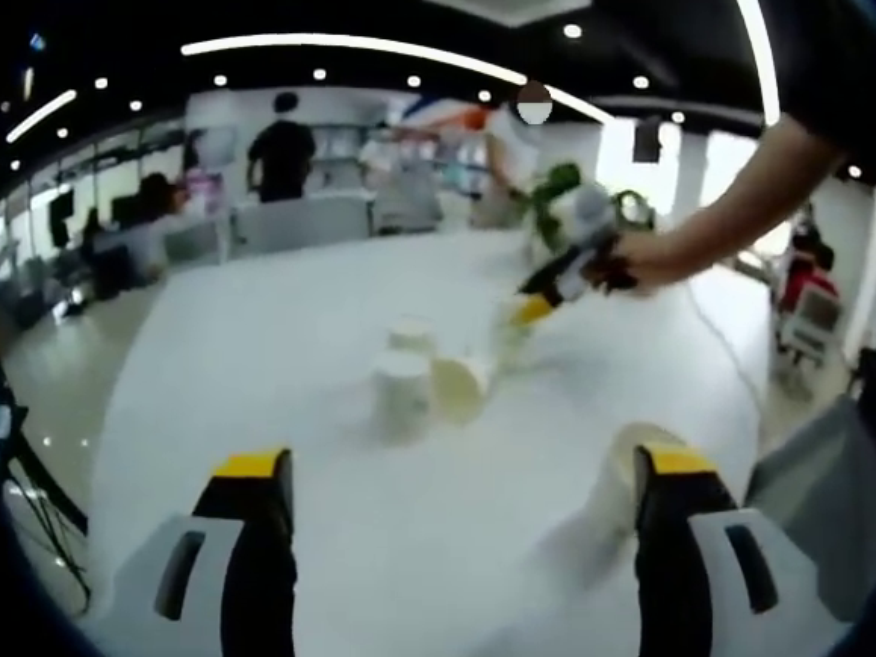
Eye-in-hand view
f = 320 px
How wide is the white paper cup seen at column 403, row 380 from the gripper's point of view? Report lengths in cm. Around 5.2cm
